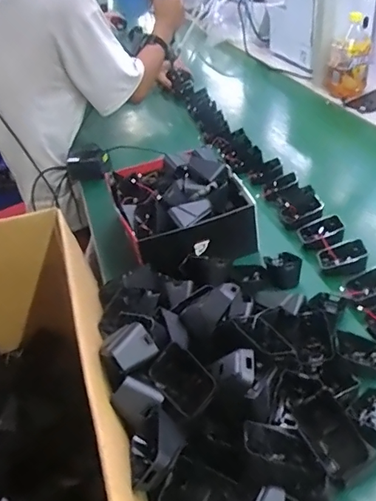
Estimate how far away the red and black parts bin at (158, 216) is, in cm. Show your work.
Endpoints: (125, 237), (254, 199)
Physical span ≈ 22.2 cm
Apparent span = √((254 − 125)² + (237 − 199)²) = 134 px
Focal length ≈ 460 px
Distance = focal length × physical span ÷ apparent span = 460 × 22.2 ÷ 134 = 76.2 cm
